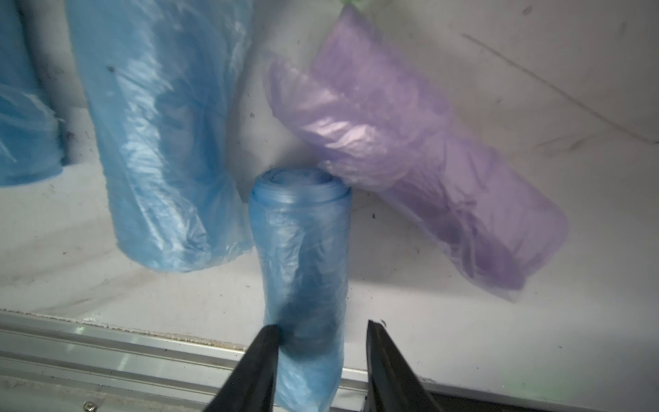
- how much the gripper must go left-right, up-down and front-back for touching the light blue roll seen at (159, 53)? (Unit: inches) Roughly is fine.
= left: 2; up: 4; forward: 0
